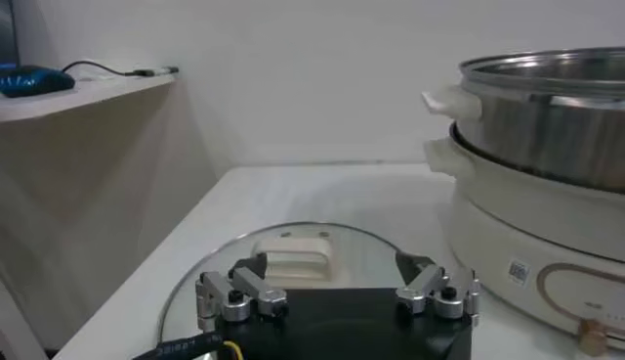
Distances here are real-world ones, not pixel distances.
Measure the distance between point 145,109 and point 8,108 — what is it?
33.7 cm

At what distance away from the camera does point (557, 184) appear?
238 millimetres

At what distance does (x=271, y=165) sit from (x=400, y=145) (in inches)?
11.10

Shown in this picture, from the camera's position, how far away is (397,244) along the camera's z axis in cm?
42.8

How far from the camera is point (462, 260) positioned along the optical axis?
369 millimetres

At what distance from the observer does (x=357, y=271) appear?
0.382 meters

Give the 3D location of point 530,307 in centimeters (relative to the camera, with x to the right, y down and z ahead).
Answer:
(19.8, 11.4, 29.2)

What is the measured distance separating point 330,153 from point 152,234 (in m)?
0.526

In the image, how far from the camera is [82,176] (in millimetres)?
794

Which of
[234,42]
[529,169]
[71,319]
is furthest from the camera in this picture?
[71,319]

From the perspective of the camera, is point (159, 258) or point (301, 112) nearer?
point (159, 258)

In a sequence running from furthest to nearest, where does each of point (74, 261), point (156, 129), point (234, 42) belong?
point (74, 261)
point (156, 129)
point (234, 42)

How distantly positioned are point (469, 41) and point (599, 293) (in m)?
0.468

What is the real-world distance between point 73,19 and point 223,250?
23.43 inches

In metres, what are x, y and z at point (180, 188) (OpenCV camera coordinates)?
(-0.328, 0.013, 0.775)

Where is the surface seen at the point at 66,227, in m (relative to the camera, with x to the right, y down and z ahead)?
(-0.682, 0.121, 0.871)

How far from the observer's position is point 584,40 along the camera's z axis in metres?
0.542

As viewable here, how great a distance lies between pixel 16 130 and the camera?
0.761 m

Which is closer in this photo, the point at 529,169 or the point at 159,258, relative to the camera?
the point at 529,169

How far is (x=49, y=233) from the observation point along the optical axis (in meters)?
0.887

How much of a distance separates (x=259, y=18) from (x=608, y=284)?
619 millimetres

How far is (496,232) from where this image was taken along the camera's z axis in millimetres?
304

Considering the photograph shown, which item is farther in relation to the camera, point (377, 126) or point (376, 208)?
point (377, 126)
